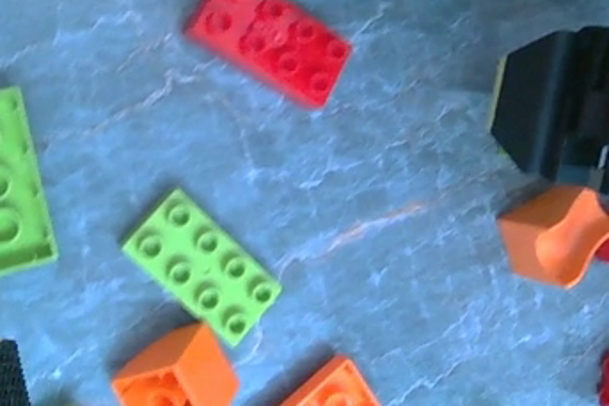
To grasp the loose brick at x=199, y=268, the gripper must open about 3.3 centimeters.
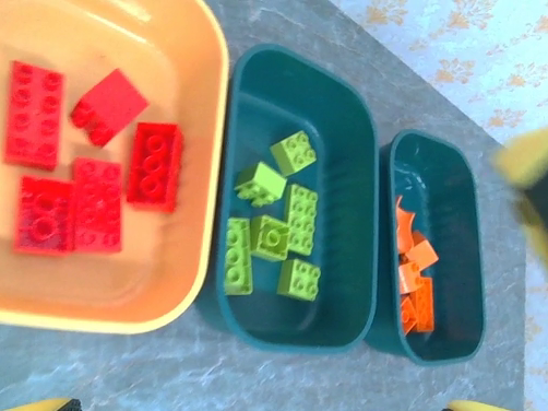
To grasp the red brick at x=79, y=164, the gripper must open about 3.3 centimeters.
